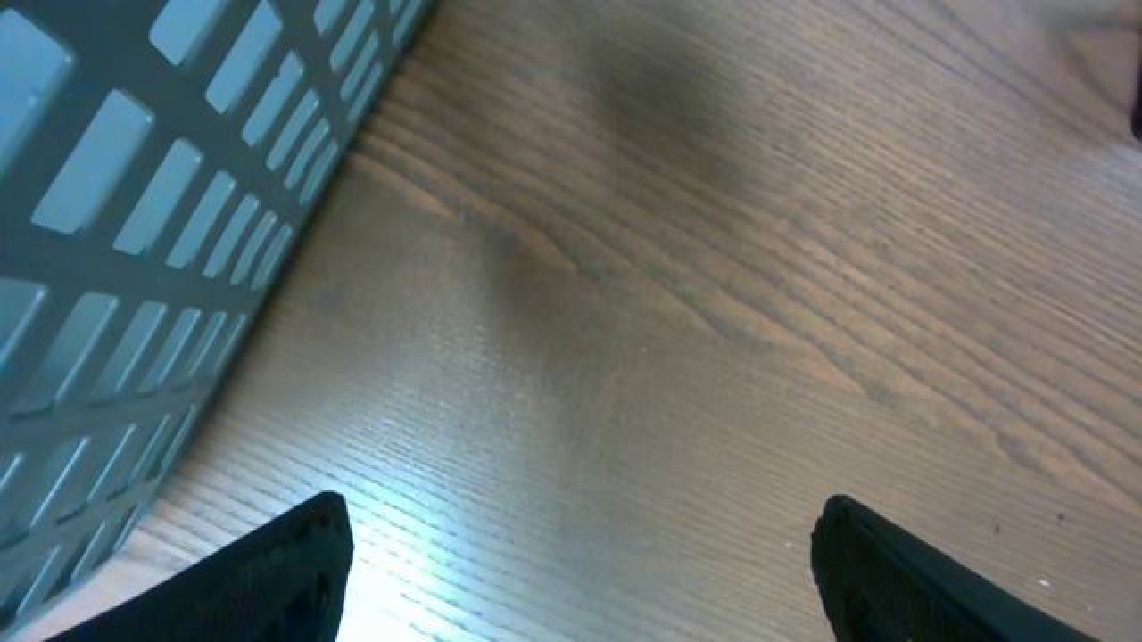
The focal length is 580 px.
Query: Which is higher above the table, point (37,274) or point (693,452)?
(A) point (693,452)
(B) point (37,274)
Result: B
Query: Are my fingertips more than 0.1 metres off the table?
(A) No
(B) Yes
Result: B
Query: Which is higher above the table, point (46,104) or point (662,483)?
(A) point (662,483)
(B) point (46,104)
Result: B
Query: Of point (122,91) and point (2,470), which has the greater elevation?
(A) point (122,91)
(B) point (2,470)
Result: A
